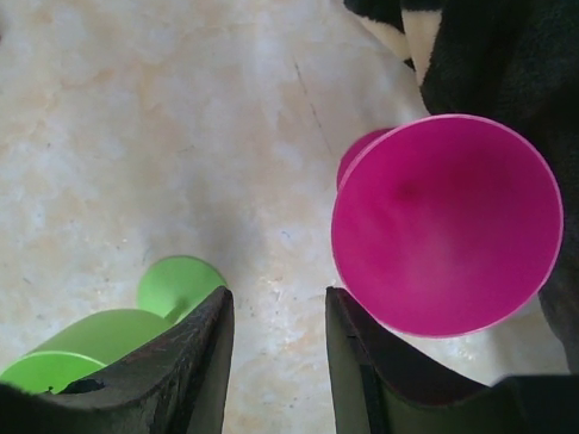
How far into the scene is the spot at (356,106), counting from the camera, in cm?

32.3

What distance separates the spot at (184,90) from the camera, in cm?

33.1

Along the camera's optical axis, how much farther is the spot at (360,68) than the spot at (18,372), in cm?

11.8

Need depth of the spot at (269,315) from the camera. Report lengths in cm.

35.7

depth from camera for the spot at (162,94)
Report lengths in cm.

33.3

